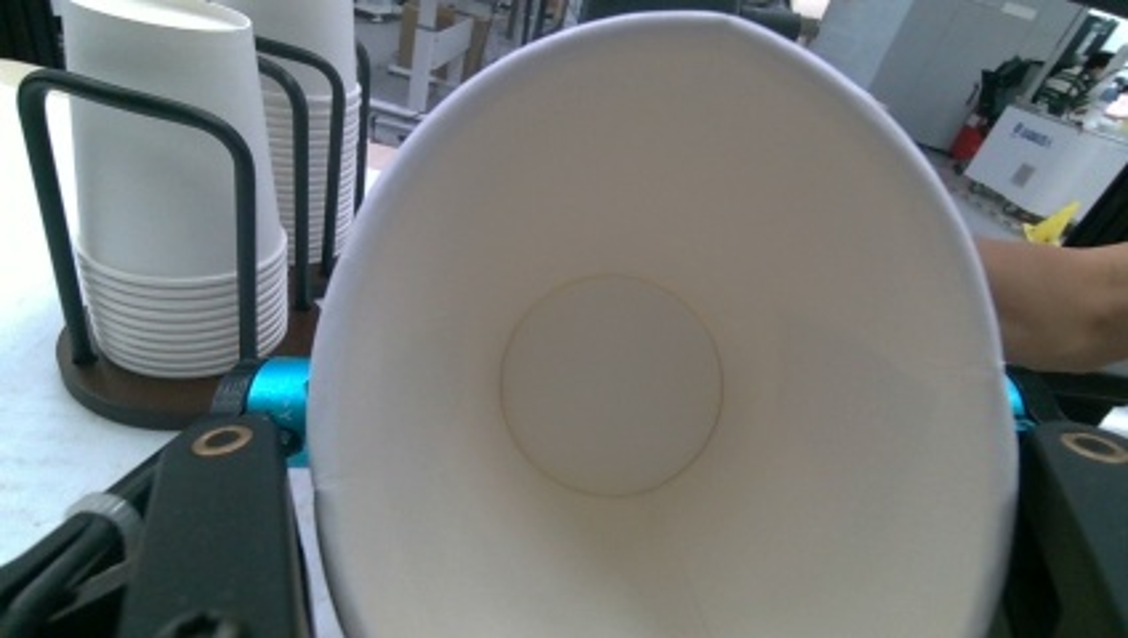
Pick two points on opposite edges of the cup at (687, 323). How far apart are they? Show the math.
Physical size ~ 8.1 cm
Opposite edges: (319, 326), (990, 321)
Size in pixels = sqrt((990 - 319)**2 + (326 - 321)**2) = 671 px
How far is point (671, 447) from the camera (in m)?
0.125
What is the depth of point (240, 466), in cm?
6.4
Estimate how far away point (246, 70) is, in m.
0.206
